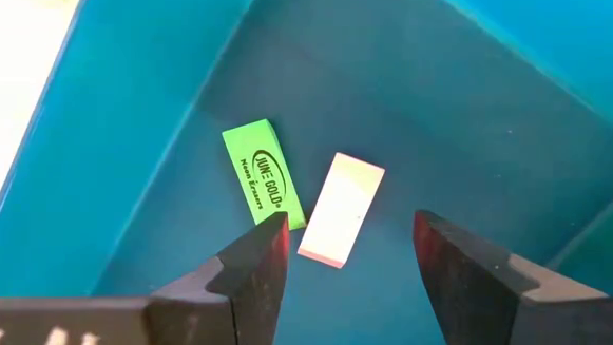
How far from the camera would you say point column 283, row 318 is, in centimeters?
That's 16.9 centimeters.
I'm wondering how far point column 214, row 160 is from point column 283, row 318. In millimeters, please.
Approximately 84 millimeters.
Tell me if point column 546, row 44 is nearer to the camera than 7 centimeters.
nope
